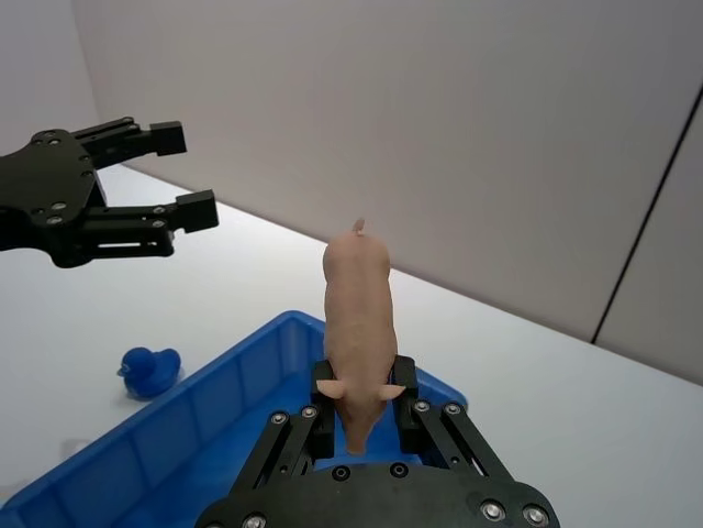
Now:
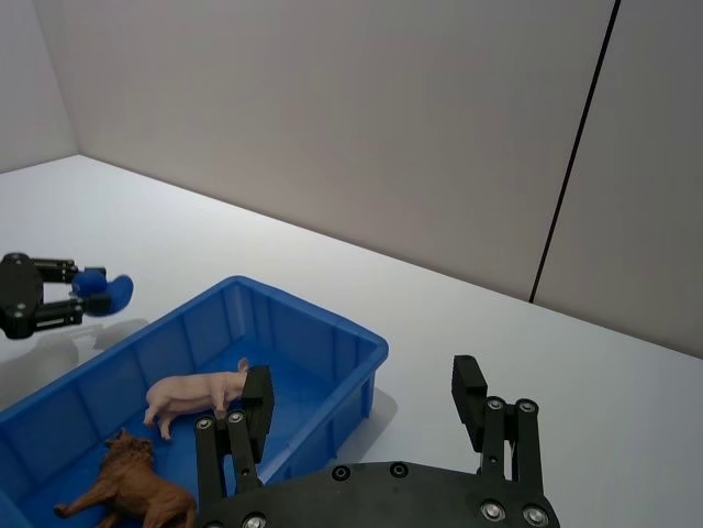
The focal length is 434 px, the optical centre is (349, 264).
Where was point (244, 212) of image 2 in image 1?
[284, 232]
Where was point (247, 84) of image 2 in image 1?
[297, 100]
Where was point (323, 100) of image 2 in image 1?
[379, 122]
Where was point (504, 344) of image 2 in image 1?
[574, 394]
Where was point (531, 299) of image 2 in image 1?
[593, 341]
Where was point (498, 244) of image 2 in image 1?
[563, 282]
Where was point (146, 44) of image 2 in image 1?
[191, 55]
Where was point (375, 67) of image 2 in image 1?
[440, 91]
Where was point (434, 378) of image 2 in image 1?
[503, 432]
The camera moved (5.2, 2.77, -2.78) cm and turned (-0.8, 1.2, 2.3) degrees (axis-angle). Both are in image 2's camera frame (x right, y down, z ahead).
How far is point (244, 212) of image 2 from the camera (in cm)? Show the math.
In image 1: (284, 232)
Lens distortion: small
Without the rotation = (284, 232) rotated by (0.8, -1.2, -2.3) degrees = (273, 229)
Parallax in x = 273 - 244 = 29 px
Pixels from centre = 273 - 349 = -76 px
Depth = (focal length · move right - pixels from centre · move ahead) / parallax = (434 · 5.2 - (-76) · (-2.78)) / 29 = (2256.8 - 211.28) / 29 = 2045.52 / 29 = 70.5 cm
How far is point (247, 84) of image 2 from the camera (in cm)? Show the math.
In image 1: (297, 100)
Lens distortion: small
Without the rotation = (297, 100) rotated by (0.8, -1.2, -2.3) degrees = (281, 95)
Parallax in x = 281 - 247 = 34 px
Pixels from centre = 281 - 349 = -68 px
Depth = (focal length · move right - pixels from centre · move ahead) / parallax = (434 · 5.2 - (-68) · (-2.78)) / 34 = (2256.8 - 189.04) / 34 = 2067.76 / 34 = 60.8 cm
